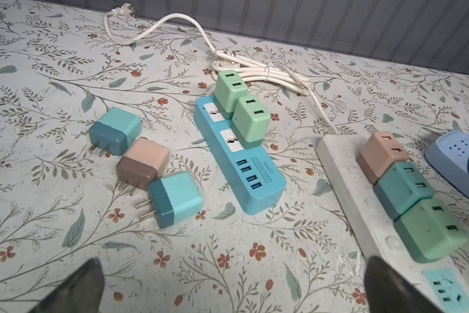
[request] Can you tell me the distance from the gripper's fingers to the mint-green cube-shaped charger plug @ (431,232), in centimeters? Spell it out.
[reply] twenty-four centimetres
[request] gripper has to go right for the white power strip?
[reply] yes
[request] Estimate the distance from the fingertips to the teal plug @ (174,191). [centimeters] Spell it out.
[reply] eighteen centimetres
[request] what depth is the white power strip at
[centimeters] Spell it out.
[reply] thirty-four centimetres
